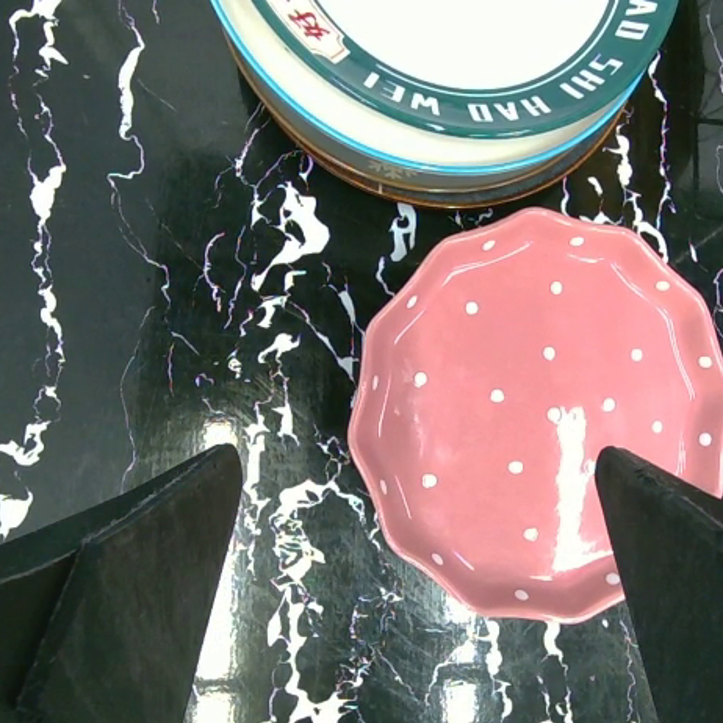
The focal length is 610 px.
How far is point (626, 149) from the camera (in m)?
0.346
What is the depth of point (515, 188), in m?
0.300
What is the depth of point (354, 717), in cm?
31.1
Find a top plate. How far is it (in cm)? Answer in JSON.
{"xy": [479, 69], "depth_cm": 25.3}
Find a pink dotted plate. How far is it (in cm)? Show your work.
Position in the image: (542, 343)
Endpoints: (404, 556), (672, 271)
Size in pixels = sqrt((672 - 404)^2 + (556 - 271)^2) = 391 px
True size: about 19.2 cm
Distance = focal length * true size / size in pixels = 610 * 19.2 / 391 = 30.0 cm
